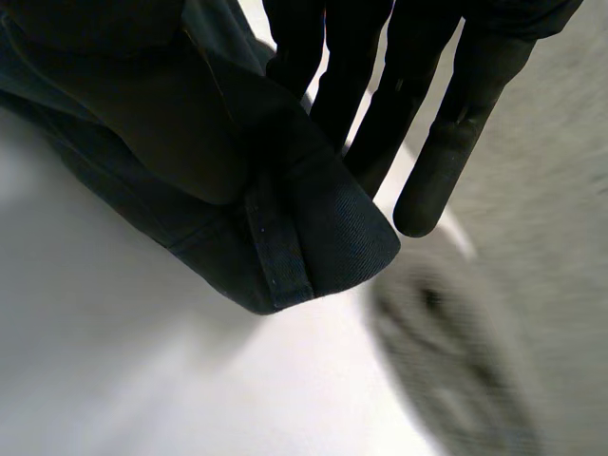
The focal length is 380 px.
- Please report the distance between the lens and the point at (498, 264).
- around 662 millimetres
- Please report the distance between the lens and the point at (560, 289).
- around 636 millimetres
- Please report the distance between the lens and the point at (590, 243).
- around 590 millimetres
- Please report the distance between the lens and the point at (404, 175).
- around 563 millimetres
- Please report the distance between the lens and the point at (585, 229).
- around 585 millimetres
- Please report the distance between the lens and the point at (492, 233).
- around 644 millimetres
